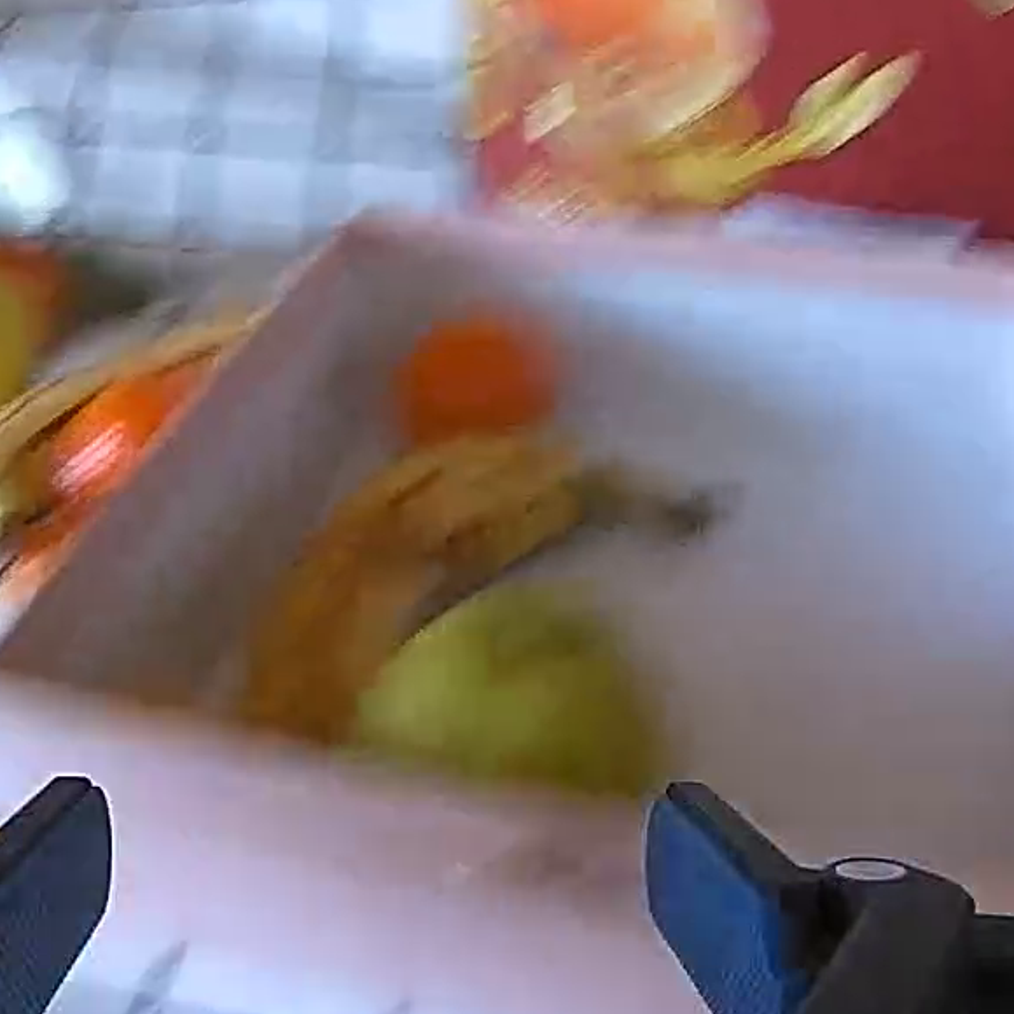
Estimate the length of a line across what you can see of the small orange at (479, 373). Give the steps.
Physical size ≈ 4.3 cm
Edges: (396, 386), (553, 362)
Size in the image = √((553 − 396)² + (386 − 362)²) = 159 px
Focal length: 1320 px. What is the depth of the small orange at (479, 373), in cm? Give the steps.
Distance = focal length × physical size / size in the image = 1320 × 4.3 / 159 = 35.7 cm
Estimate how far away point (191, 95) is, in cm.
47.0
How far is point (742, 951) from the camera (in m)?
0.098
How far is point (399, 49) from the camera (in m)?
0.479
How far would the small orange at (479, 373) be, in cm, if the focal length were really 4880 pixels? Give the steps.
Distance = focal length × physical size / size in the image = 4880 × 4.3 / 159 = 132.0 cm
